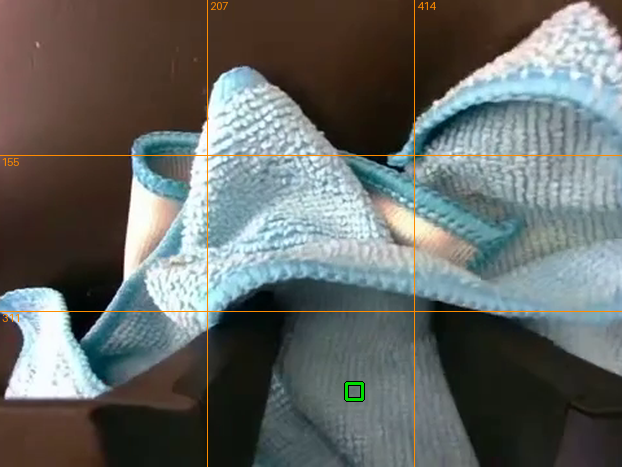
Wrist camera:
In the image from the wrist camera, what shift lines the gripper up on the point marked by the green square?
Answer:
1 mm left and 14 mm down
